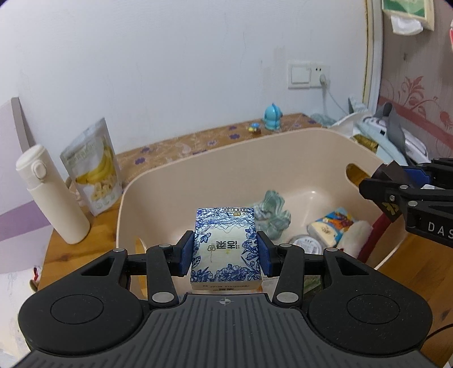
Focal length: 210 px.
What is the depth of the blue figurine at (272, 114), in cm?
56.0
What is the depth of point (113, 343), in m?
0.037
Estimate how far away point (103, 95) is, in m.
0.440
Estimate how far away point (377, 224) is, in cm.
19.7
